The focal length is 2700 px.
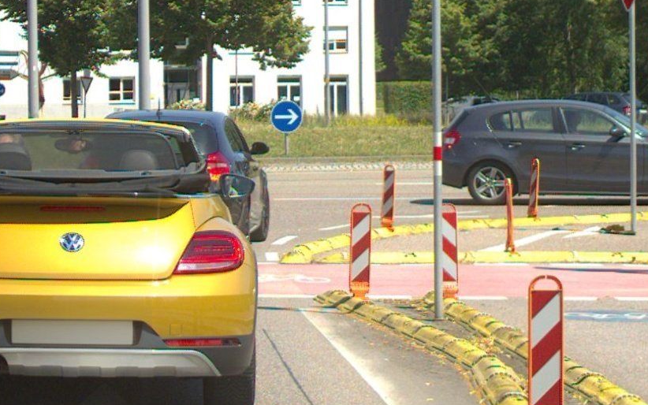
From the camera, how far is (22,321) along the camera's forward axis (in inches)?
480

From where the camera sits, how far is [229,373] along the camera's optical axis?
12341 mm

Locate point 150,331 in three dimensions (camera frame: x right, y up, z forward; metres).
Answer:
(-0.77, -0.57, 11.98)

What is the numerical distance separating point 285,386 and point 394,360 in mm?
1739

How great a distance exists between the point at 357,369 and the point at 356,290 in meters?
4.77

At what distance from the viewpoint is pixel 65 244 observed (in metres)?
12.4

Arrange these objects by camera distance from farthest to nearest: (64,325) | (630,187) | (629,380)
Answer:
(630,187) → (629,380) → (64,325)

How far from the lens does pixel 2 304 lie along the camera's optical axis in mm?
12154

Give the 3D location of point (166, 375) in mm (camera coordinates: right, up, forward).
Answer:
(-711, -779, 12249)

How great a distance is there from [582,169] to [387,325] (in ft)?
58.9

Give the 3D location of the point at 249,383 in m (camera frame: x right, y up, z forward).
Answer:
(-0.34, -0.82, 12.40)

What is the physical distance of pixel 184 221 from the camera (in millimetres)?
12563

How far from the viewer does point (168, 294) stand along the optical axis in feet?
40.1

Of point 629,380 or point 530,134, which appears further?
point 530,134

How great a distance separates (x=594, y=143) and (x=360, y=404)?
74.9 feet

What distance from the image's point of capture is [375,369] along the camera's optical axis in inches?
620

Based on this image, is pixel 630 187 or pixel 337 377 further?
pixel 630 187

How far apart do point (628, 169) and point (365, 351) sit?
20.0m

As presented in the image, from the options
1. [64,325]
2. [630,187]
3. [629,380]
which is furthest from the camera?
[630,187]

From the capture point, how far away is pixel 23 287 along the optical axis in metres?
12.2

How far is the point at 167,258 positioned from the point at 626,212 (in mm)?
20738

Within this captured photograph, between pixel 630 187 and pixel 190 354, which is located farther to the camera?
pixel 630 187

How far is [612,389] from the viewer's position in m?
14.3
